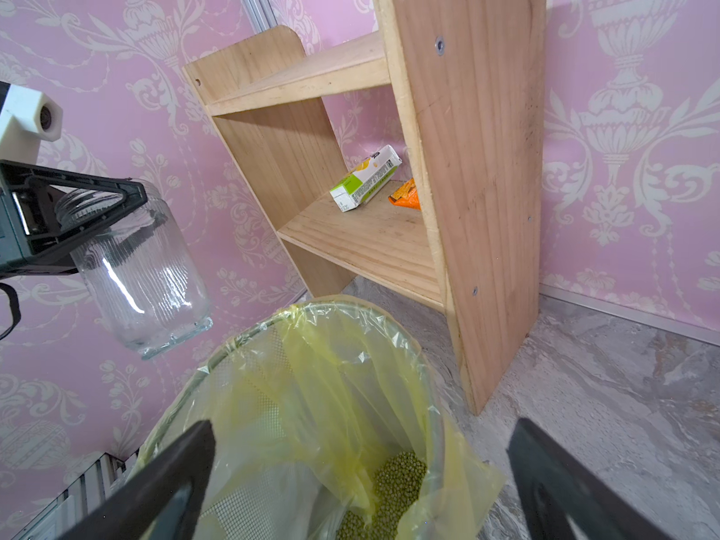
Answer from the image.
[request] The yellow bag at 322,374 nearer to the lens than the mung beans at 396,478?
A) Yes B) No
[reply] A)
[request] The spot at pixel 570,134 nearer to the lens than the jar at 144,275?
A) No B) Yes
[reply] A)
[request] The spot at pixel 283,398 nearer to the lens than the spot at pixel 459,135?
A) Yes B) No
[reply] B)
